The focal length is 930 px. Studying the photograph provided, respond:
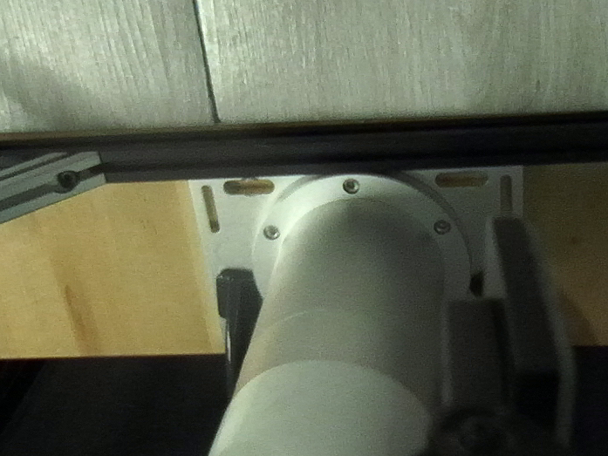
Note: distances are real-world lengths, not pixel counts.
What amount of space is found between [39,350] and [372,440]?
340mm

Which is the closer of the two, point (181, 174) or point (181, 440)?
point (181, 174)

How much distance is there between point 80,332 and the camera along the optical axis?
0.614 meters

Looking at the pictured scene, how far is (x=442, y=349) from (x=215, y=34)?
202mm

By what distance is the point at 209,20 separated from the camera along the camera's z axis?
48.8 cm

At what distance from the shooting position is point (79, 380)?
99.9 centimetres

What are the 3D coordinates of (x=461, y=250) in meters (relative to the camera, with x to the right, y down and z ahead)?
(0.088, 0.013, 0.513)

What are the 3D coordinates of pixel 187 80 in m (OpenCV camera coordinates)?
(-0.060, -0.078, 0.507)

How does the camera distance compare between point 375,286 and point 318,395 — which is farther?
point 375,286

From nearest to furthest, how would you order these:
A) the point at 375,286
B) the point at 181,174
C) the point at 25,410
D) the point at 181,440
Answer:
1. the point at 375,286
2. the point at 181,174
3. the point at 181,440
4. the point at 25,410

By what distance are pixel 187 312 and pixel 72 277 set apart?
0.072 meters

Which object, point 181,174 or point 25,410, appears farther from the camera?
point 25,410

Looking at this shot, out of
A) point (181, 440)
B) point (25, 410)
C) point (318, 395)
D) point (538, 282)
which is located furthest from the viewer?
point (25, 410)

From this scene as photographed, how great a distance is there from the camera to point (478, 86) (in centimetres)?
47.9

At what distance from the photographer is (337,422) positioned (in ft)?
1.168

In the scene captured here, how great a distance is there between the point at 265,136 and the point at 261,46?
5.0cm

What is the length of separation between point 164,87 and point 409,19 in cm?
13.7

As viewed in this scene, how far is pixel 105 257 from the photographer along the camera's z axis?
22.78 inches

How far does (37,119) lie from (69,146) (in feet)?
0.073

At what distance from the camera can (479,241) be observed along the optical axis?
532mm

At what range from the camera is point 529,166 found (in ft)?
1.615

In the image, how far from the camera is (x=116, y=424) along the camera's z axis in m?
0.941

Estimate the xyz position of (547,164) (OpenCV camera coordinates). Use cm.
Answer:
(12.7, -3.3, 47.6)
